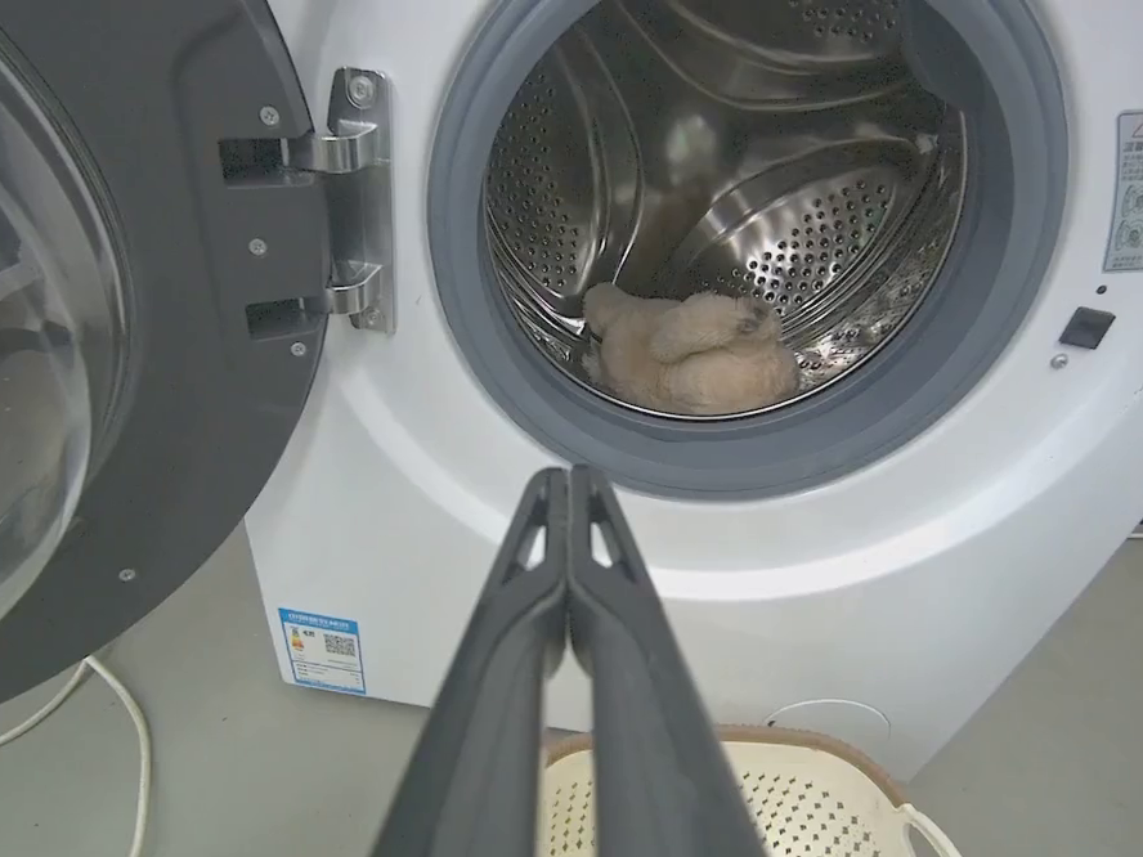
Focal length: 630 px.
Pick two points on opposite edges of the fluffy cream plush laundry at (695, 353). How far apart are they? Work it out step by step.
Physical size ≈ 20.1 cm
Endpoints: (598, 345), (796, 362)
Size in the image = √((796 - 598)² + (362 - 345)²) = 199 px
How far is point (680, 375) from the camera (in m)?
0.581
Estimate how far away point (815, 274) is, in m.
0.738
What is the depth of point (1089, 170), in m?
0.305
